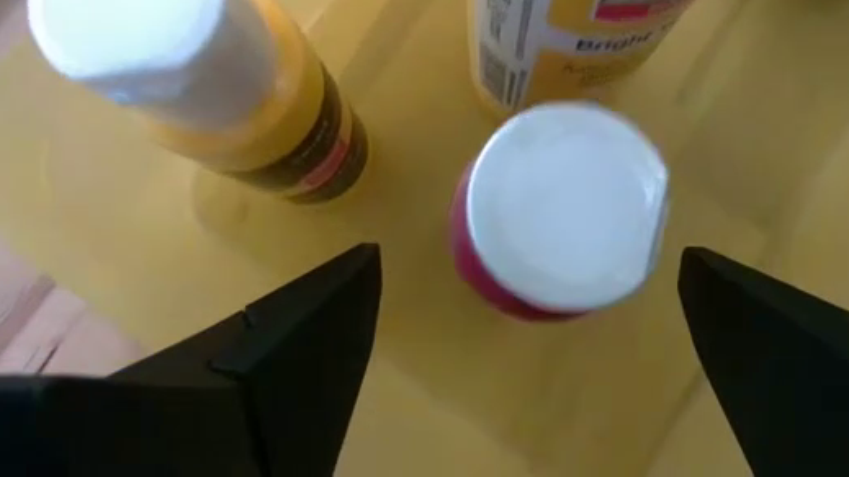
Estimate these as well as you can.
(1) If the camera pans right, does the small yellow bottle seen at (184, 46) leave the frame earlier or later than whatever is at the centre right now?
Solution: earlier
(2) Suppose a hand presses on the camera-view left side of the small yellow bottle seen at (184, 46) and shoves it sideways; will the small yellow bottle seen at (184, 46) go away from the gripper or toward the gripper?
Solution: toward the gripper
